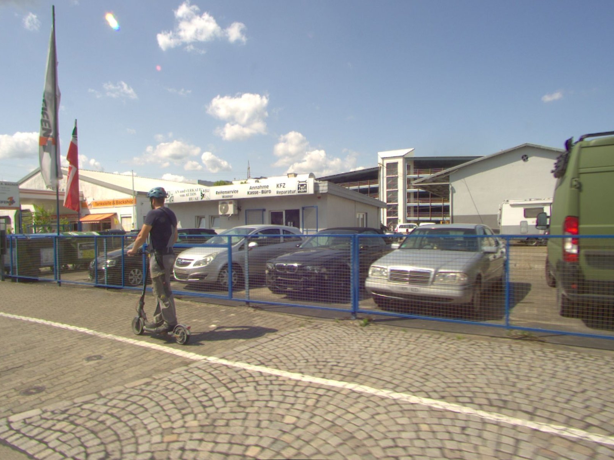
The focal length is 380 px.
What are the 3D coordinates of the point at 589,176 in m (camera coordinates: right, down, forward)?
(3.72, -0.67, 5.20)

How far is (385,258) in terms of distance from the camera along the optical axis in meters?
6.60

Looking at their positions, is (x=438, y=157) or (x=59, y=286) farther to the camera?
(x=438, y=157)

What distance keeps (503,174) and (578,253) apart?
92.8 feet

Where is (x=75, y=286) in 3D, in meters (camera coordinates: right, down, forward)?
(-6.10, 1.44, 9.60)

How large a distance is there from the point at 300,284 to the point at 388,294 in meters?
2.02

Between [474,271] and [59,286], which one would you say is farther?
[59,286]

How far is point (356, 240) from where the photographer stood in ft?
18.5

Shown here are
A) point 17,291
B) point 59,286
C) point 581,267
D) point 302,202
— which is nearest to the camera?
point 581,267

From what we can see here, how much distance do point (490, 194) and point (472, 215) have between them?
2015 mm

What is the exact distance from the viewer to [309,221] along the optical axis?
16488 millimetres

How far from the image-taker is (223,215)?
60.1ft

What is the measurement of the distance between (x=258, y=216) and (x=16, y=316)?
1197 centimetres

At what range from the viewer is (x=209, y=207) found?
754 inches

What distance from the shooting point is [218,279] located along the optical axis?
8.40 m

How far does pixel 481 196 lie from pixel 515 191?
7.56 ft

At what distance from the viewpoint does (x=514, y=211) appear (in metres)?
23.8

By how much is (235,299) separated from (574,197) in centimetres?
572

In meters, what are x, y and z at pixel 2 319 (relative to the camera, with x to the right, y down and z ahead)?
(-5.18, 1.46, 6.12)

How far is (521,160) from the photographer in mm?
29898

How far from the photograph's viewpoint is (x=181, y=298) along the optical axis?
4763mm

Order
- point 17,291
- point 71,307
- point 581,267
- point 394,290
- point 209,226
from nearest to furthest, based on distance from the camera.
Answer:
point 581,267 → point 394,290 → point 71,307 → point 17,291 → point 209,226

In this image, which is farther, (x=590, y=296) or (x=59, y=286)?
(x=59, y=286)
